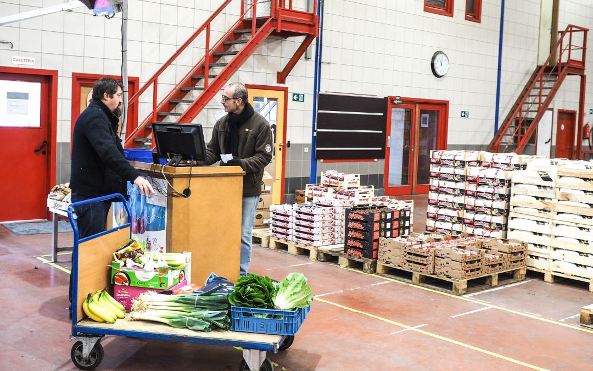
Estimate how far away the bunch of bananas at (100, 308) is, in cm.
445.7
